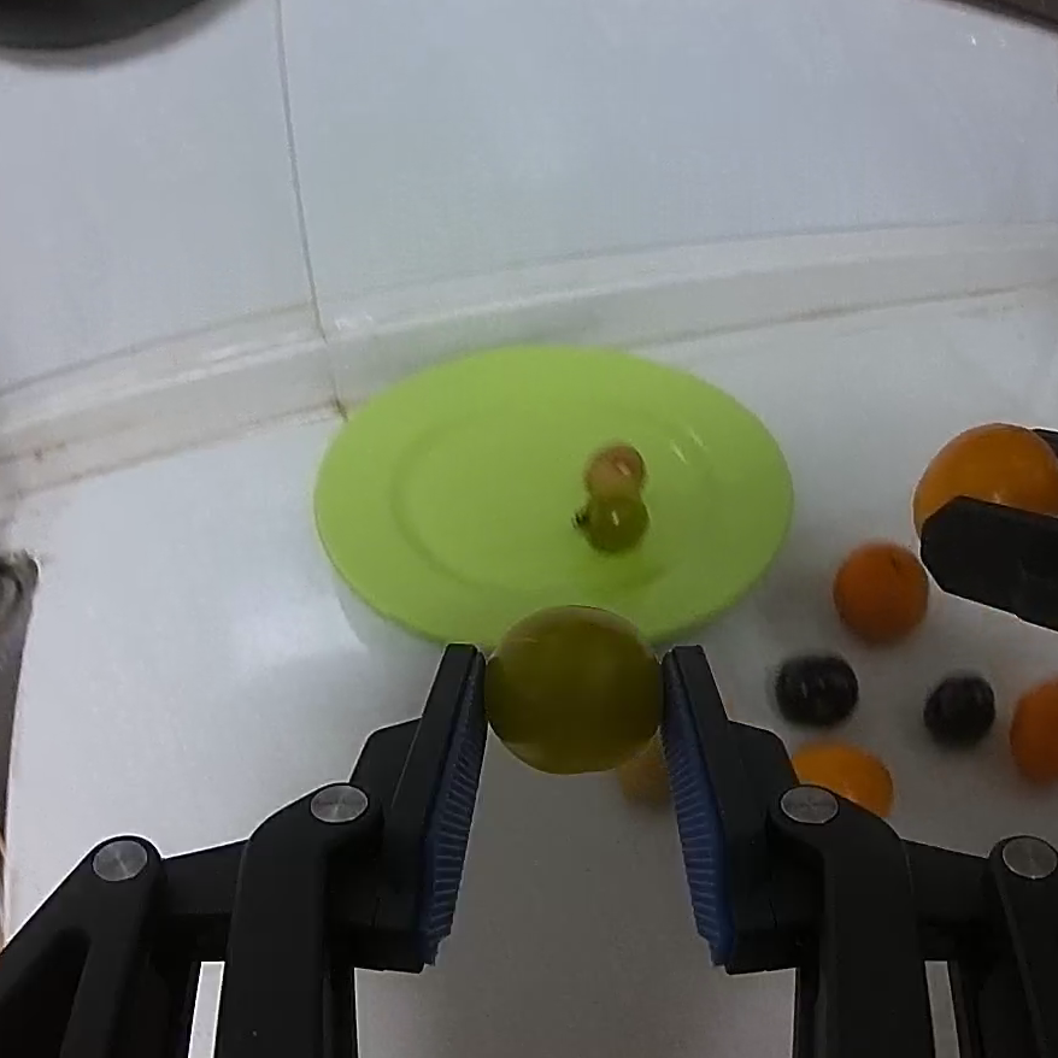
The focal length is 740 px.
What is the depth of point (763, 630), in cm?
28.7
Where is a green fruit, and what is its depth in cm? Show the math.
Location: (570, 680)
Edges: (485, 690), (660, 690)
Size in pixels = 660 - 485 = 175 px
Real size ≈ 2.7 cm
Distance = focal length × real size / size in pixels = 740 × 2.7 / 175 = 11.4 cm
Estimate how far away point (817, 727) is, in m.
0.249
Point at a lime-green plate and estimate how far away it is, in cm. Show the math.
Location: (450, 494)
Edges: (314, 504), (791, 487)
Size in pixels = √((791 - 314)² + (504 - 487)²) = 477 px
Real size ≈ 21.7 cm
Distance = focal length × real size / size in pixels = 740 × 21.7 / 477 = 33.7 cm
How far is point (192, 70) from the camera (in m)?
0.282
